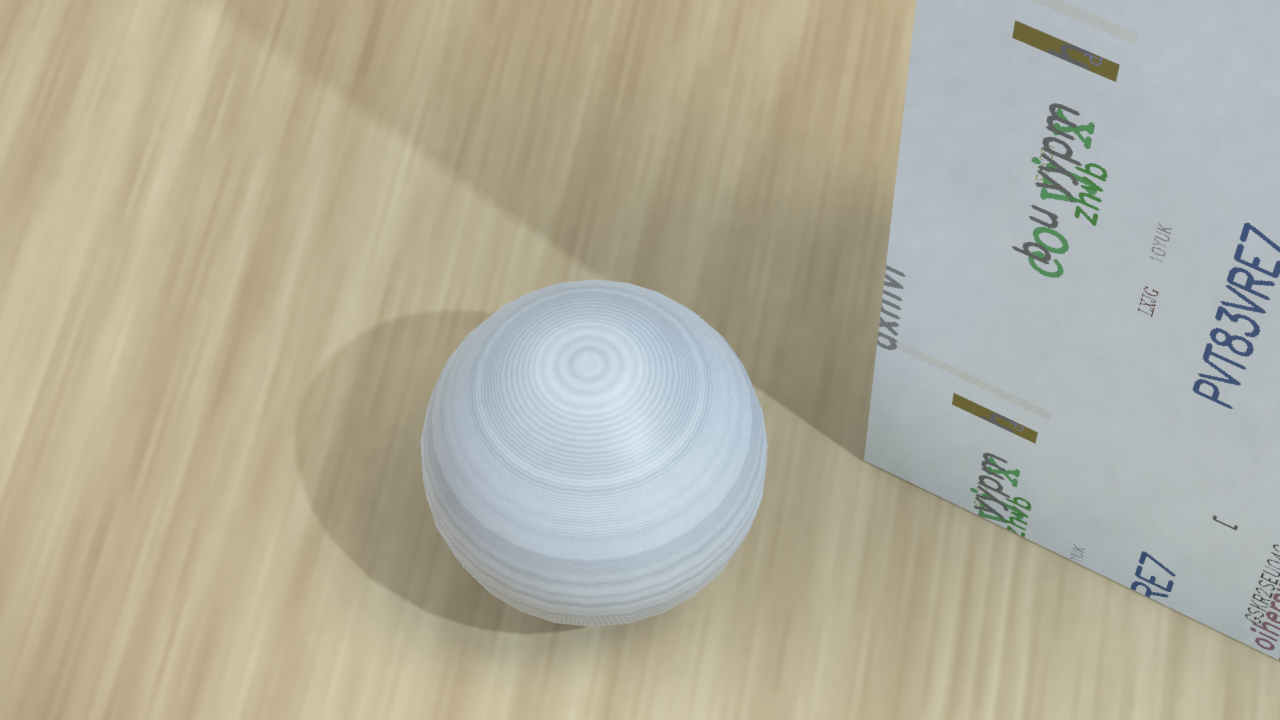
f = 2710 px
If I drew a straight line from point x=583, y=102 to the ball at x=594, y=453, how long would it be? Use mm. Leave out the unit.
119

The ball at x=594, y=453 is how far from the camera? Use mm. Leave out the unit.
416

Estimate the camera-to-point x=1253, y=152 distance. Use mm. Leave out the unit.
354

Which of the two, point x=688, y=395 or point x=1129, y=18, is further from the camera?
point x=688, y=395

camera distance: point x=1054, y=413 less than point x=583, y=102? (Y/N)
Y

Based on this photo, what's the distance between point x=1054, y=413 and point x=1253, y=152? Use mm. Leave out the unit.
85

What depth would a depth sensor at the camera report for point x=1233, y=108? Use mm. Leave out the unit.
349

